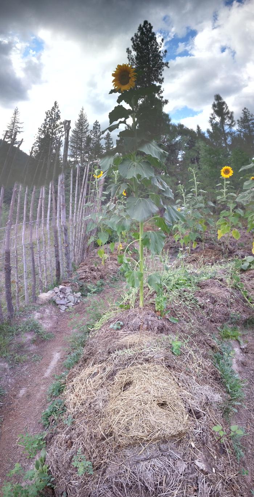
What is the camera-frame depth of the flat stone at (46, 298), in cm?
382.4
